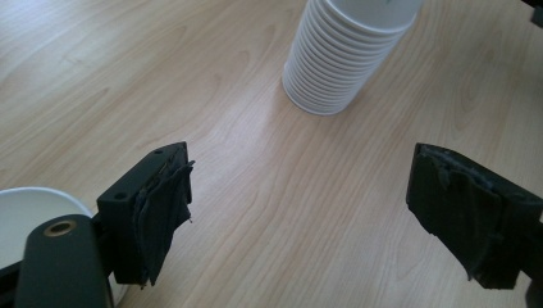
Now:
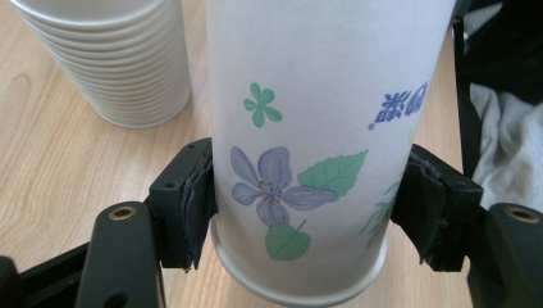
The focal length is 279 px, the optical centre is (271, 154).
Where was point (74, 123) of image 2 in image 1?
[269, 93]
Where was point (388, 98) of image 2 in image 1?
out of view
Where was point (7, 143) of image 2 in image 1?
[227, 90]
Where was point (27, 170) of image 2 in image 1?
[235, 112]
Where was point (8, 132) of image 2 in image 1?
[229, 84]
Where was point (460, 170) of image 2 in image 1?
out of view
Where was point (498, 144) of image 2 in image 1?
out of view
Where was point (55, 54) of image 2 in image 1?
[311, 46]
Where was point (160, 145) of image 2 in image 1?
[321, 129]
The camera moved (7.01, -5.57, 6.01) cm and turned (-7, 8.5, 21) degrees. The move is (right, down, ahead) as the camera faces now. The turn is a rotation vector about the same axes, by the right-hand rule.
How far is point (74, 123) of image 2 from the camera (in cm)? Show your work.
Match in image 1: (269, 93)
Lens distortion: small
With the camera's turn undone = (269, 93) rotated by (7, -8.5, -21) degrees = (198, 68)
Parallax in x = 198 − 74 = 124 px
Pixels from centre = 198 − 271 = -73 px
Depth = (focal length × move right − pixels from centre × move ahead) / parallax = (279 × 7.01 − (-73) × 6.01) / 124 = (1955.79 − (-438.73)) / 124 = 2394.52 / 124 = 19.3 cm
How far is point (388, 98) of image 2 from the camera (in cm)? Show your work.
Match in image 1: out of view, so can't triangulate
Depth ≈ 5.7 cm
